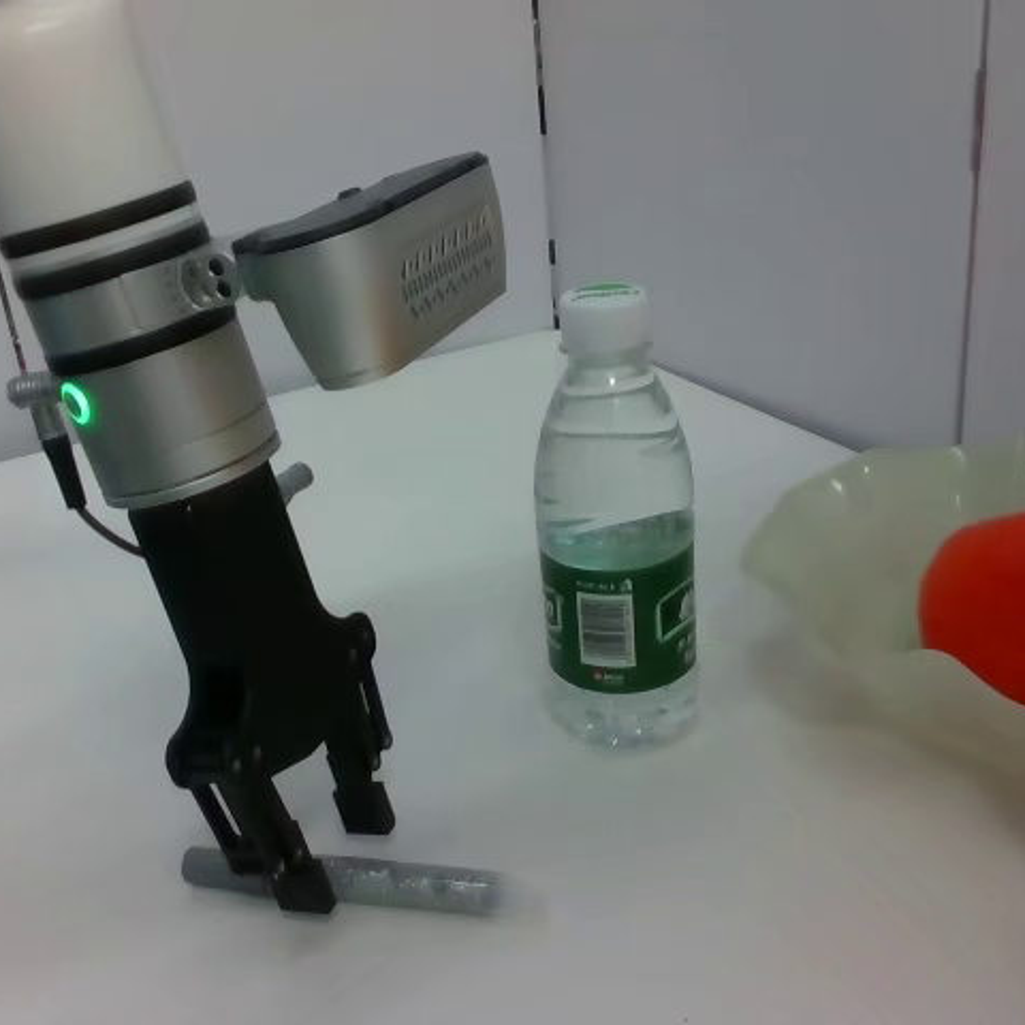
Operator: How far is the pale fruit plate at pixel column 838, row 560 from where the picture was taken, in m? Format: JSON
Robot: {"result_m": 0.572}
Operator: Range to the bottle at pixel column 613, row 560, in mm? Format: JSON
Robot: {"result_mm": 473}
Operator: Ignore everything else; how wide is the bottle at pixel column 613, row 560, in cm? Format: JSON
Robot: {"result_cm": 5.8}
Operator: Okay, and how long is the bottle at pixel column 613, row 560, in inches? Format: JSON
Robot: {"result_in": 7.1}
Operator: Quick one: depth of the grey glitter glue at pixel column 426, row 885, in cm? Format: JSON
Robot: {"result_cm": 43.7}
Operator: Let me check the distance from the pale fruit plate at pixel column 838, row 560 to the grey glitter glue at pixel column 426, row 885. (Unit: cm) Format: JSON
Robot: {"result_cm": 24.8}
